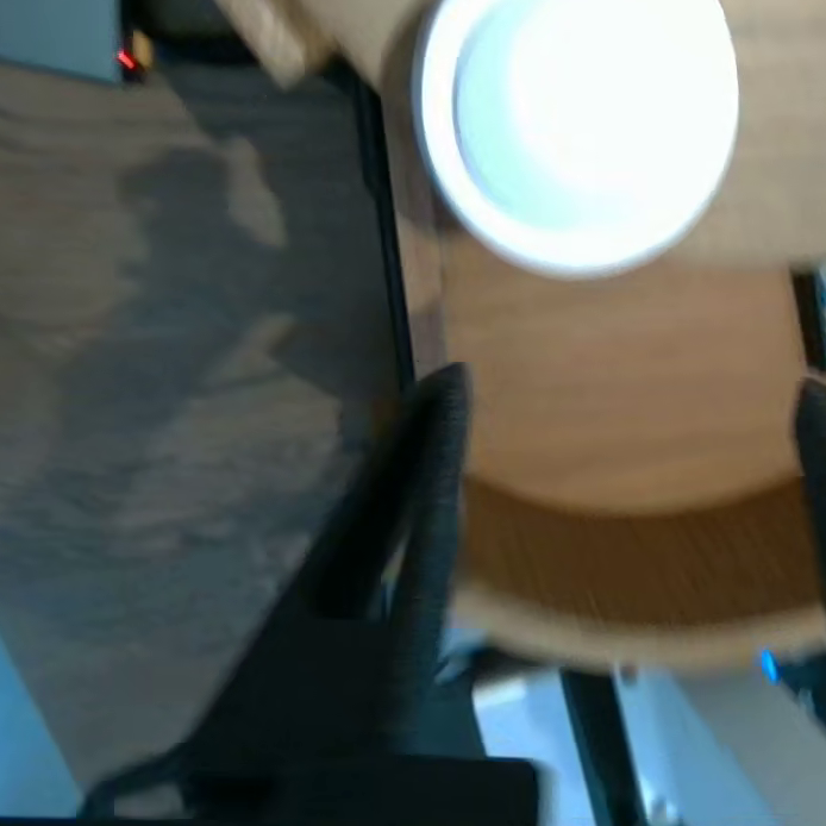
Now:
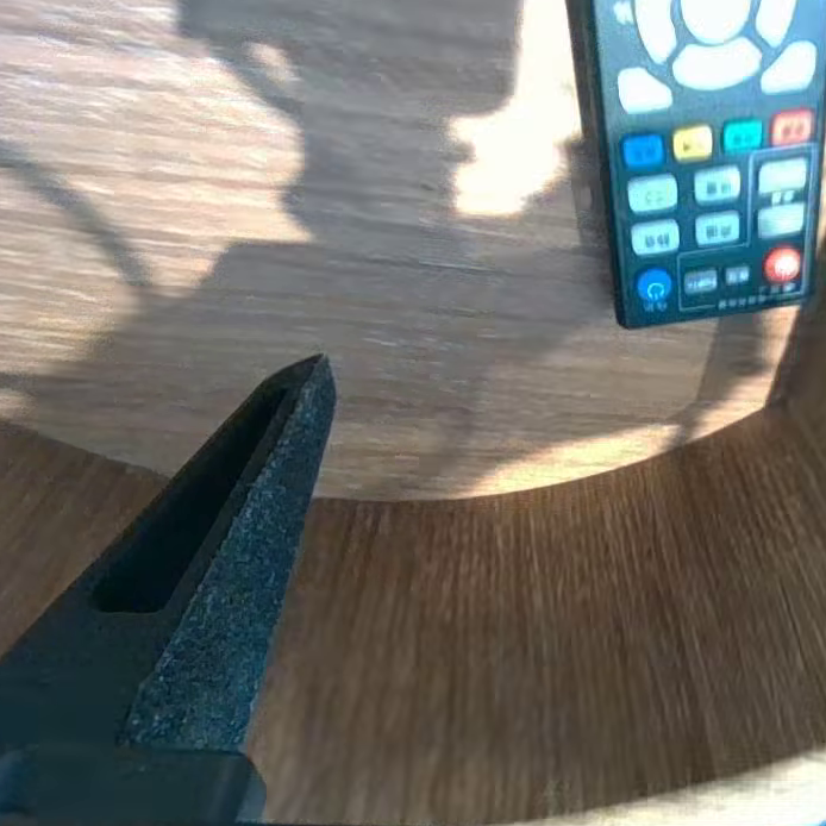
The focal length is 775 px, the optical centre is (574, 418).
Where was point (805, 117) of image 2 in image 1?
out of view
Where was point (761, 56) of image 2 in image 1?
out of view
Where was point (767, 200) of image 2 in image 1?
out of view
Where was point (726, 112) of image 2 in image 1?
out of view
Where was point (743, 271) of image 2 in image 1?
out of view
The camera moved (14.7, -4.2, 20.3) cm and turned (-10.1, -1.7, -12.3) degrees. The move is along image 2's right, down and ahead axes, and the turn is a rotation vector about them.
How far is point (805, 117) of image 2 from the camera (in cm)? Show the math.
Match in image 1: out of view, so can't triangulate
Depth ≈ 17.0 cm
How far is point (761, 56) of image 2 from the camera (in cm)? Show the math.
Match in image 1: out of view, so can't triangulate
Depth ≈ 16.0 cm
